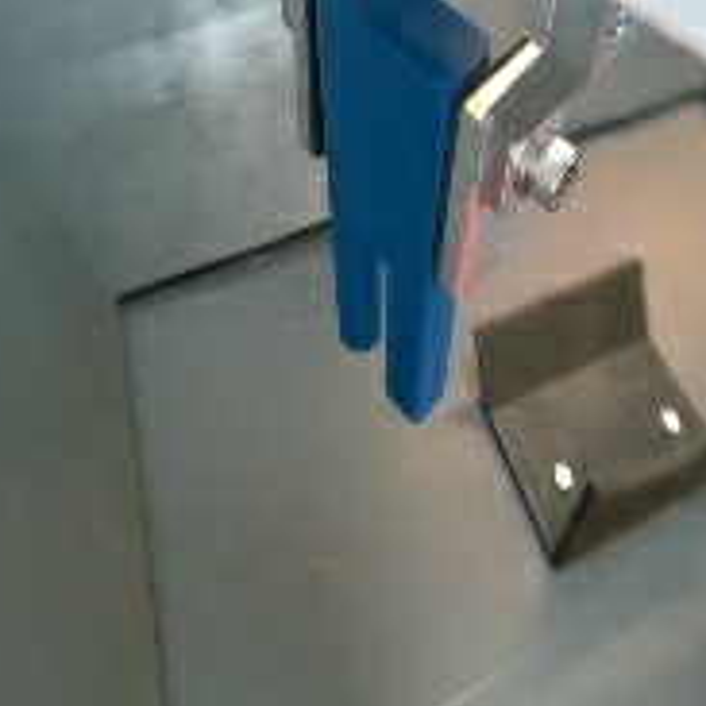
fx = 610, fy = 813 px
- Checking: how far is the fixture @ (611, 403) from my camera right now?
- around 36.8cm
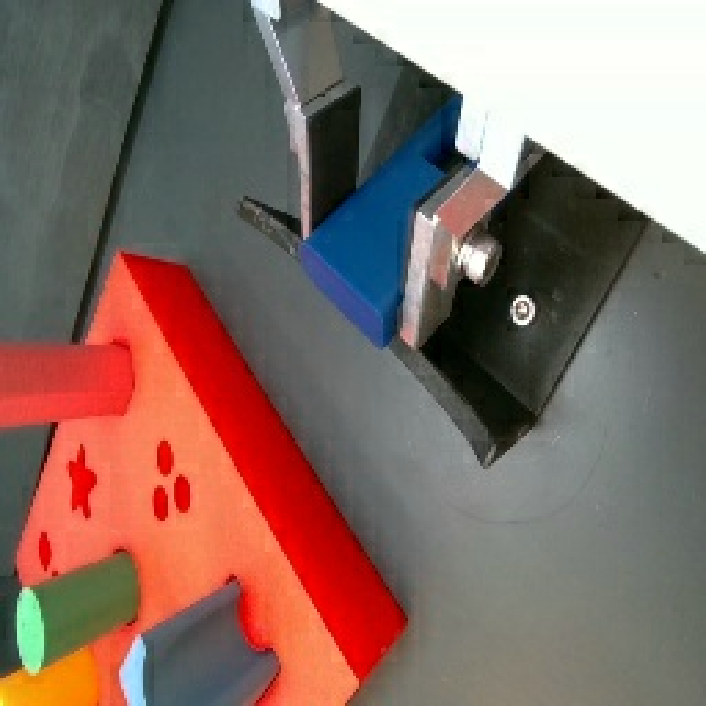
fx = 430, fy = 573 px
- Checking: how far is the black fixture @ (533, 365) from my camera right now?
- around 17.7cm
